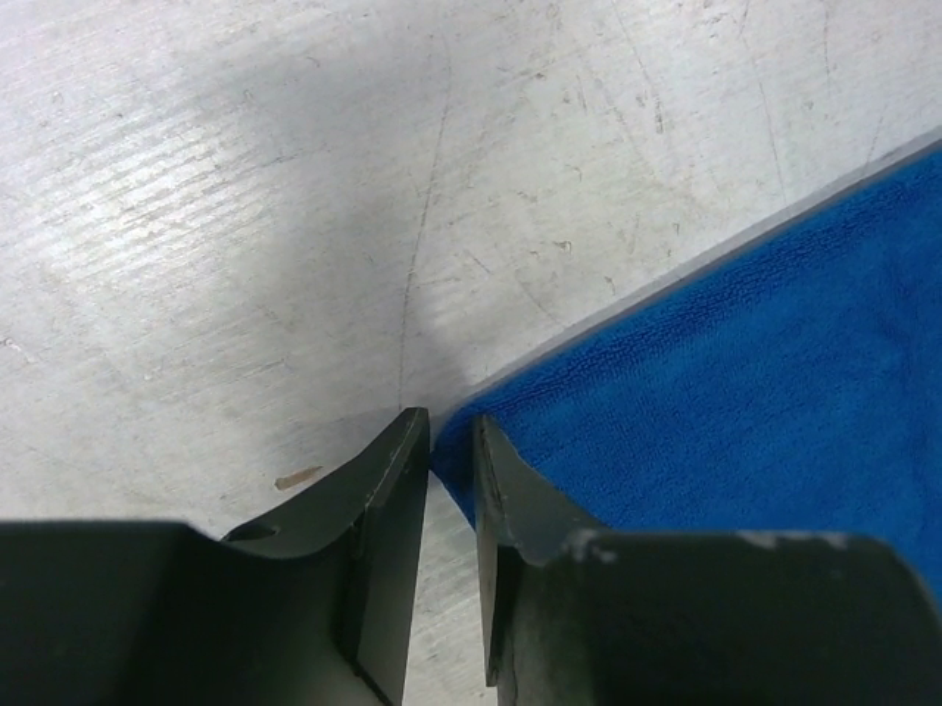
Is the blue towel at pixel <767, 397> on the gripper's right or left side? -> right
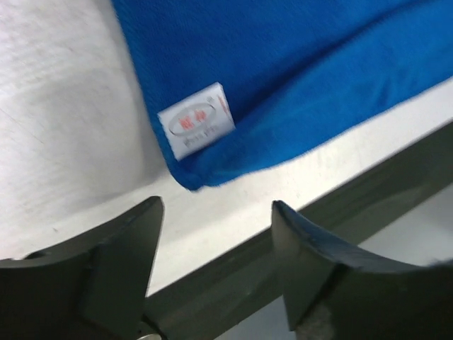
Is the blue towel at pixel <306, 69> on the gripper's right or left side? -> right
